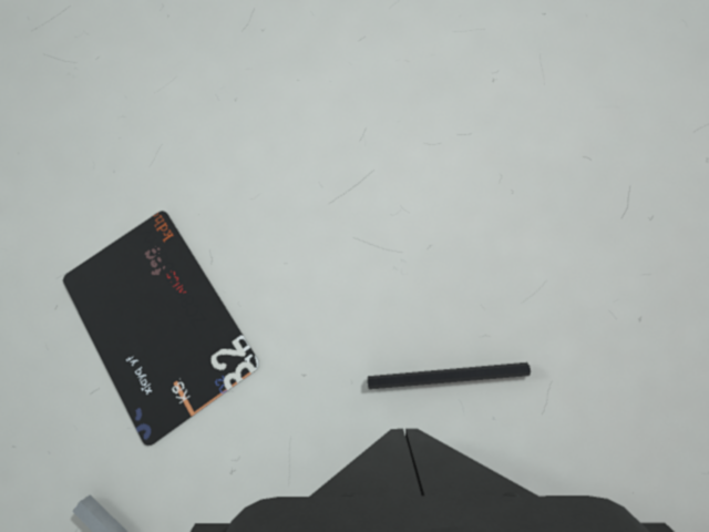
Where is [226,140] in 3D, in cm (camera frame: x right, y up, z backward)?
(-6.0, 5.9, -21.1)

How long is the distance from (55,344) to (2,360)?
0.024 meters

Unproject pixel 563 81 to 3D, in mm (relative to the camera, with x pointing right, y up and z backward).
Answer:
(93, 83, -201)

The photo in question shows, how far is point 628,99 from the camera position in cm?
19.5

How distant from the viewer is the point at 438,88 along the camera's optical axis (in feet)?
0.678

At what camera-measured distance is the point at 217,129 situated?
0.213 metres

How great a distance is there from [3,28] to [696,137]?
1.145 feet

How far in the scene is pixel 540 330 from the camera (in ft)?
0.561

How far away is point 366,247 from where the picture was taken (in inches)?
7.40

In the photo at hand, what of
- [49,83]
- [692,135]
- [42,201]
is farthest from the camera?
[49,83]

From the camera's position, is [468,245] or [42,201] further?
[42,201]

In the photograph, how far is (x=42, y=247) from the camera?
20.5 centimetres

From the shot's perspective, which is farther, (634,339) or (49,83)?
(49,83)

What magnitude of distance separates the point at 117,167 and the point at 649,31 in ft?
0.831

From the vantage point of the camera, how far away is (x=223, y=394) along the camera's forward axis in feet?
0.579

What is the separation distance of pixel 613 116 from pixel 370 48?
11.4cm

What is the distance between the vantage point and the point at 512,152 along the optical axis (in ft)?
0.635
